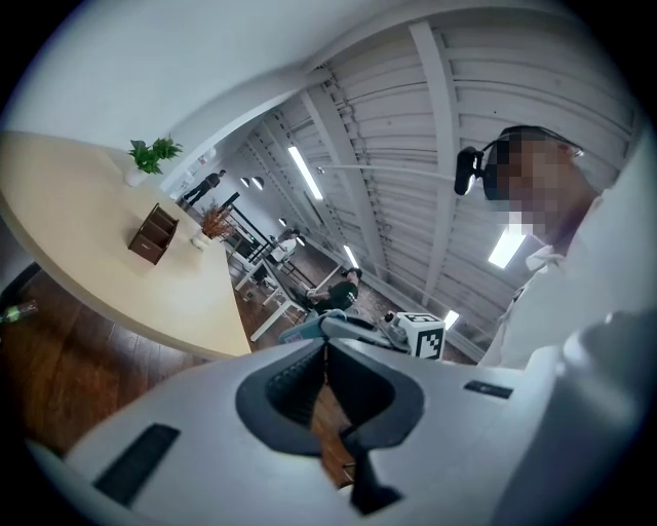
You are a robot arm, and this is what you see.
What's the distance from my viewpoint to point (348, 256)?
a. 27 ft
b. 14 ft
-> b.
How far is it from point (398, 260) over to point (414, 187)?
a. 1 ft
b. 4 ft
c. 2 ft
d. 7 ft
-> d.
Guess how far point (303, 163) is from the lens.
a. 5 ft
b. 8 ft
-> b.
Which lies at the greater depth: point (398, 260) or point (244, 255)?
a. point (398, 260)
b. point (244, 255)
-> a.
